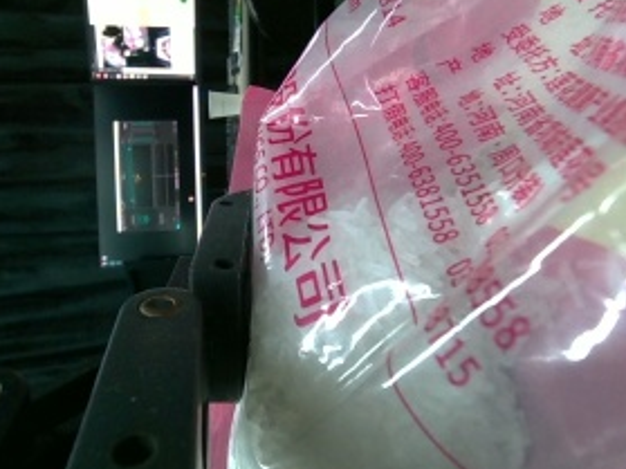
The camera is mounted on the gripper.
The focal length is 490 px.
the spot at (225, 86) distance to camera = 1.52 meters
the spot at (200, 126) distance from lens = 1.52 meters
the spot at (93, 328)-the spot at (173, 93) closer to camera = The spot at (173, 93)
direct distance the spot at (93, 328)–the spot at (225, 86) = 1.11 meters
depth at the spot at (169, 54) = 1.56 meters
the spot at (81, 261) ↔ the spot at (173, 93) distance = 0.79 meters
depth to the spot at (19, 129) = 1.74 meters
